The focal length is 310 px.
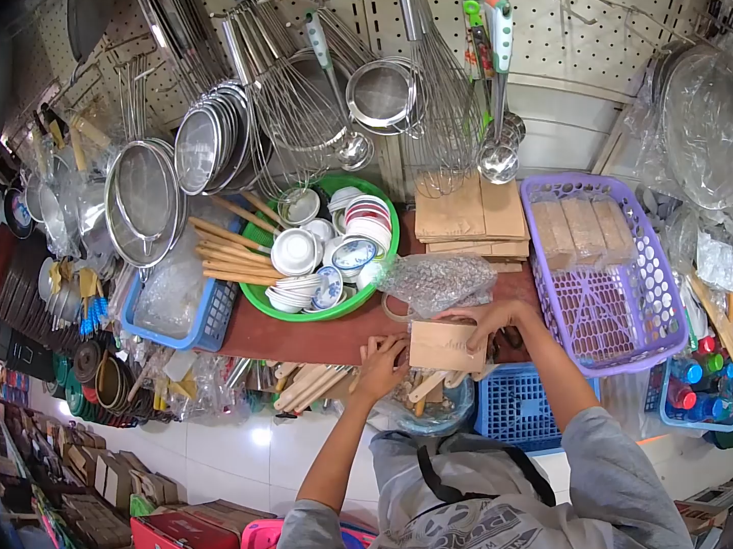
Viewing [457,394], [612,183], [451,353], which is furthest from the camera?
[457,394]

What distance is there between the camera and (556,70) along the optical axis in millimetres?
376

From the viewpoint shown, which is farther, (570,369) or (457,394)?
(457,394)

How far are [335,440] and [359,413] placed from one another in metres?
0.065

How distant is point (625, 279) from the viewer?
569mm

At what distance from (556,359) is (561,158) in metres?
0.503

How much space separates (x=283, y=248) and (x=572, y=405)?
1.797 feet

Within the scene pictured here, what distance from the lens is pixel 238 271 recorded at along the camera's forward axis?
23.07 inches

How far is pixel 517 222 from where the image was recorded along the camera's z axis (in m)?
0.534

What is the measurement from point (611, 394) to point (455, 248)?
91.6 centimetres

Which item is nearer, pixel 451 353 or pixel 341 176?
pixel 451 353

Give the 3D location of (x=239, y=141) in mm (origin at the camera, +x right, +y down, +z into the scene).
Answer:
(-191, -192, 402)

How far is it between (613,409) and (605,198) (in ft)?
2.628

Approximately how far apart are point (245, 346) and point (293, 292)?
23.0cm

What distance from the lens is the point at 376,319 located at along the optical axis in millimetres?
661

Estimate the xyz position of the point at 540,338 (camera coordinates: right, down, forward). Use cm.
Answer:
(26.0, 9.8, 41.2)

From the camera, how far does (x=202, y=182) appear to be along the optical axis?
1.302ft

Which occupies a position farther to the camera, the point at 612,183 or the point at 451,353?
the point at 612,183

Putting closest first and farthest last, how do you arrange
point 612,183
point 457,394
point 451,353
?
point 451,353 < point 612,183 < point 457,394

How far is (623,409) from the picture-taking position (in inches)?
28.23

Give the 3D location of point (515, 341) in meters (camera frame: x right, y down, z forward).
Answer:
(0.302, 0.140, 0.581)

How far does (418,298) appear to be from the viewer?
0.533 m

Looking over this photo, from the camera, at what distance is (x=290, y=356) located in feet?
2.118
